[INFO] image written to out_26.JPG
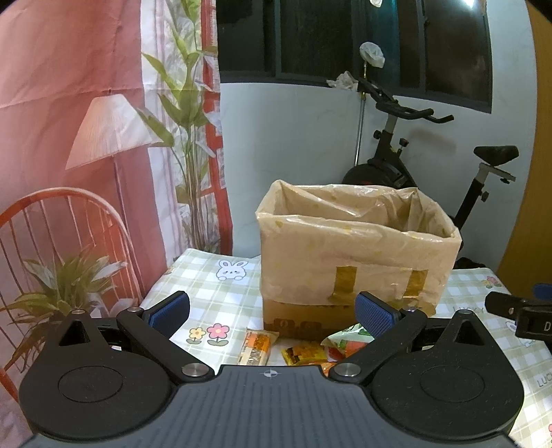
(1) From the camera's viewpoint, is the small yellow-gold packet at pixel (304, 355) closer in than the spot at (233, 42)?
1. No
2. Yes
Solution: 2.
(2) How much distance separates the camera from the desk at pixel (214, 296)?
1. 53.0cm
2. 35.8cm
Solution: 1.
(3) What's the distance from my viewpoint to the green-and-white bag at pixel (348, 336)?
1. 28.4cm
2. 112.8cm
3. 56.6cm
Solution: 1.
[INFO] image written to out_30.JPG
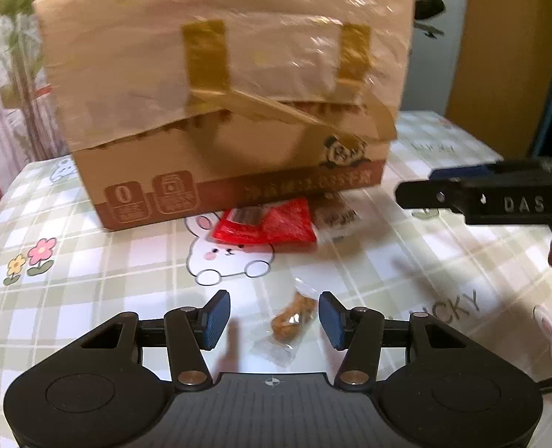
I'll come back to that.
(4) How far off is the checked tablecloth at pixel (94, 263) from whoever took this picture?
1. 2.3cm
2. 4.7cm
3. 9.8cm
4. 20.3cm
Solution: 4.
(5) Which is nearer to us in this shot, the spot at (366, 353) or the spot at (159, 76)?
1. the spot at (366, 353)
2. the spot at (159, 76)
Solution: 1.
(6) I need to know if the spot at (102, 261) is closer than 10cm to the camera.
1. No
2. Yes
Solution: 1.
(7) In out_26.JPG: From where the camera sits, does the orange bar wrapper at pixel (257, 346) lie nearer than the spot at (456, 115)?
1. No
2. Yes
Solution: 2.
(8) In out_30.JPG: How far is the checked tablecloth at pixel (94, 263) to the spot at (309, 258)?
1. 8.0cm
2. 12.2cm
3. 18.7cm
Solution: 3.
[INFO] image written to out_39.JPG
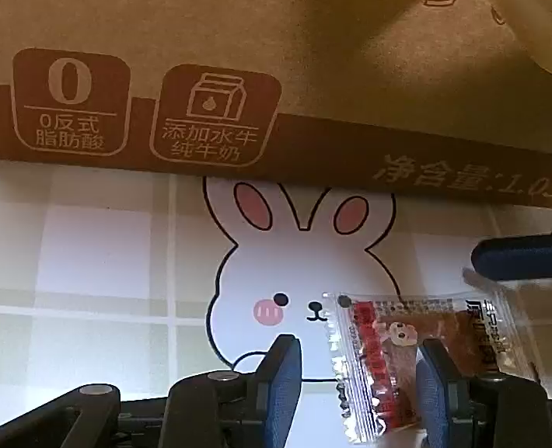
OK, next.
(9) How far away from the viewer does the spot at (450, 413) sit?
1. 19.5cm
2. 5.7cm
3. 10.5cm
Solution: 3.
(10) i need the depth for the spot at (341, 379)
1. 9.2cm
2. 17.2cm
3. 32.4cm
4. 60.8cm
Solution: 2.
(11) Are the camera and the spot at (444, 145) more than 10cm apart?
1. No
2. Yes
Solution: 2.
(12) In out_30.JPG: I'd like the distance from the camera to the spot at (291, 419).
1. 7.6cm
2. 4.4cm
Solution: 2.
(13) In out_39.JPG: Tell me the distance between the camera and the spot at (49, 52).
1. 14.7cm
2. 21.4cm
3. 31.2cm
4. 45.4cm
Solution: 1.
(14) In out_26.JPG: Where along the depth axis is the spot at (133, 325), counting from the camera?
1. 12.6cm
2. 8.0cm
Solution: 2.
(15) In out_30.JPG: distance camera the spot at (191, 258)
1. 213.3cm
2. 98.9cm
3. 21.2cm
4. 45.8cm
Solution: 3.
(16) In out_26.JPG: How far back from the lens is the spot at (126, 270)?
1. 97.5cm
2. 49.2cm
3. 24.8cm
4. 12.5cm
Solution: 2.
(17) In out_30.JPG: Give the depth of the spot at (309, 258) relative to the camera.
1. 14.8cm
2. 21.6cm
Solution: 2.
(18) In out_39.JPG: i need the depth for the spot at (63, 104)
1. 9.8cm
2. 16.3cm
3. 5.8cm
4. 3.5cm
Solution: 2.
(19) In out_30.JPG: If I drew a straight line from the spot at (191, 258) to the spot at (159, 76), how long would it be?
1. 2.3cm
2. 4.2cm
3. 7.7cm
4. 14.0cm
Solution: 4.
